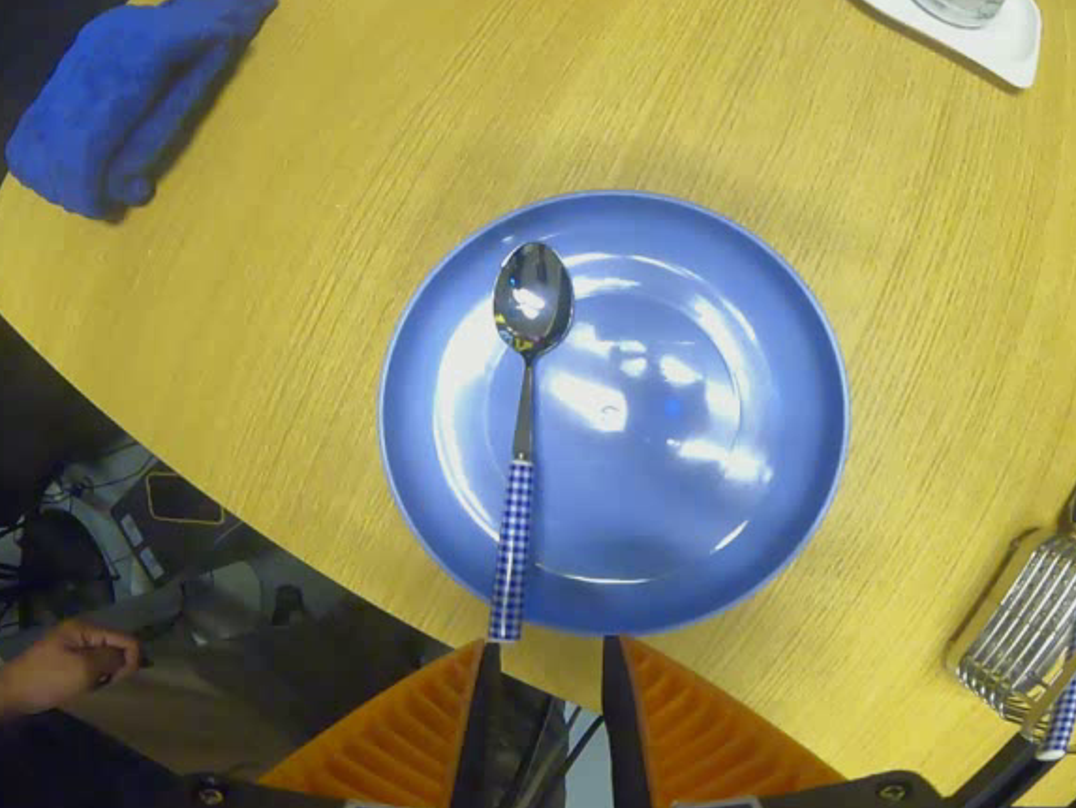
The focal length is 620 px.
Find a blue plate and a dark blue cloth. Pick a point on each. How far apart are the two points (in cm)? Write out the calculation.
Blue plate: pixel (690, 382), depth ≈ 26.6 cm
Dark blue cloth: pixel (139, 72), depth ≈ 23.4 cm
Difference across the image ≈ 36.0 cm
Depth difference = 26.6 − 23.4 = 3.2 cm
Distance = √(difference across the image² + depth difference²) = √(36.0² + 3.2²) = 36.1 cm
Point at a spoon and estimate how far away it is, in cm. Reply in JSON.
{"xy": [532, 284], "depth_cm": 26.1}
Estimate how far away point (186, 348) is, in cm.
31.2
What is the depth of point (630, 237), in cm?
26.2
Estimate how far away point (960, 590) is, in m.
0.252
